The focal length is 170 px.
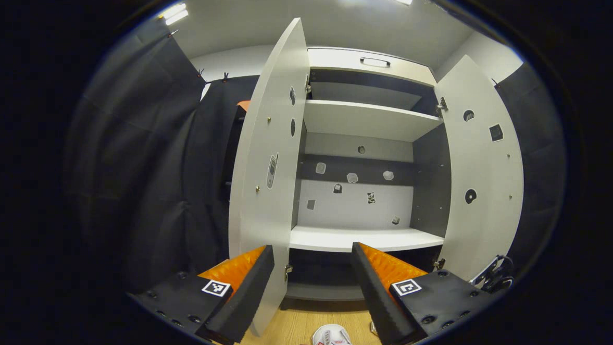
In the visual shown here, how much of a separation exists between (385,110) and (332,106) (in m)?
0.17

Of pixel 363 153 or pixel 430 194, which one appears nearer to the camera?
pixel 430 194

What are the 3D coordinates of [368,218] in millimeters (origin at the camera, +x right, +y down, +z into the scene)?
(251, 212, 624)

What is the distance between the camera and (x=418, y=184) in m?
0.58

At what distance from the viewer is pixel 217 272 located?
0.09 metres

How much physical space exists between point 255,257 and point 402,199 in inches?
26.46

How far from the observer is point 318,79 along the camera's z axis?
552 millimetres

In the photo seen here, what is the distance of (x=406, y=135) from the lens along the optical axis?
59.9 centimetres

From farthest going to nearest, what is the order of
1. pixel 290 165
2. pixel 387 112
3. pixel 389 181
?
pixel 389 181, pixel 387 112, pixel 290 165

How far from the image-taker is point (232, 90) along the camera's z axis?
104.9 cm

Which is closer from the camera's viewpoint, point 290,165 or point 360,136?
point 290,165

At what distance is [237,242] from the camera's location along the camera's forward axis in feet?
0.43

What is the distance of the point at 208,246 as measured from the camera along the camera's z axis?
85.5 cm

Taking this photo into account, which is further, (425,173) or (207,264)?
(207,264)

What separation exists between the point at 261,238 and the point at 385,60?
72.0cm

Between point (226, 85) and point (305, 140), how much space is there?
3.237 feet

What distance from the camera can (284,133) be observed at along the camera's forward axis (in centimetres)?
26.0

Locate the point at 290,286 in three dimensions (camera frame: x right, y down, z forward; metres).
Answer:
(-0.063, 0.480, 0.482)

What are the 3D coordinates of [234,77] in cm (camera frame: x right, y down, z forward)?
(-61.3, -90.0, 109.3)

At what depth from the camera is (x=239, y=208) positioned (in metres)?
0.14

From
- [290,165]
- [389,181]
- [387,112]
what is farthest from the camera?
[389,181]

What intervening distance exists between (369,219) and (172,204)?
1.01 meters

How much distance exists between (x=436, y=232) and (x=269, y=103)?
24.55 inches
